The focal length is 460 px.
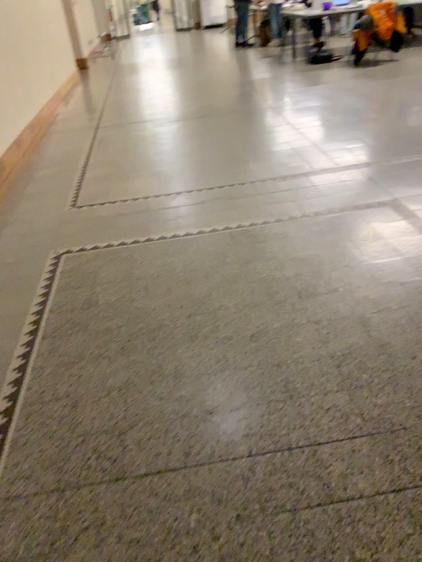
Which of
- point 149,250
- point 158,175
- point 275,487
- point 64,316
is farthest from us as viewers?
point 158,175

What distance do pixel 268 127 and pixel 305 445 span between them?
3.88 metres

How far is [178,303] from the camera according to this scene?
2.26m

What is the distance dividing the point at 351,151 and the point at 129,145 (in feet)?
7.14

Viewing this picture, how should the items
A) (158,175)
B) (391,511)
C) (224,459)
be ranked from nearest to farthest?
(391,511)
(224,459)
(158,175)

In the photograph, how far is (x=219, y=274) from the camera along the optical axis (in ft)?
8.00

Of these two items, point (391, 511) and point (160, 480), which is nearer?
point (391, 511)

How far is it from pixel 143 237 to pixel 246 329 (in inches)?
45.3

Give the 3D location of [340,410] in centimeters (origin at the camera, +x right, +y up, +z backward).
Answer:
(45, -47, -160)

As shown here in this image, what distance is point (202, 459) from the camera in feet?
4.90

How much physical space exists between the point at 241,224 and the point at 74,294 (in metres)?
1.13

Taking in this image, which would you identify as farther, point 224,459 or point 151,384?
point 151,384

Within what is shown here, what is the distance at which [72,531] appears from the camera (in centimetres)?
133

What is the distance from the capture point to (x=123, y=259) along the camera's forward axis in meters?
2.69

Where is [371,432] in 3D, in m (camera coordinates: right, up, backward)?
(0.53, -0.51, -1.51)

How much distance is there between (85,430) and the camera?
64.5 inches

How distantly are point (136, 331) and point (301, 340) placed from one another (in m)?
0.73

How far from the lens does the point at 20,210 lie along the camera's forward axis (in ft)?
11.5

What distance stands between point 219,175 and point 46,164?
1.81 metres

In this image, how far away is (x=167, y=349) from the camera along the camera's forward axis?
1982mm

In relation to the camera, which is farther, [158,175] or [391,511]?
[158,175]

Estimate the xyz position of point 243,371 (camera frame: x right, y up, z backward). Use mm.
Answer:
(133, -378, -1827)

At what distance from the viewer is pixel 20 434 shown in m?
1.66
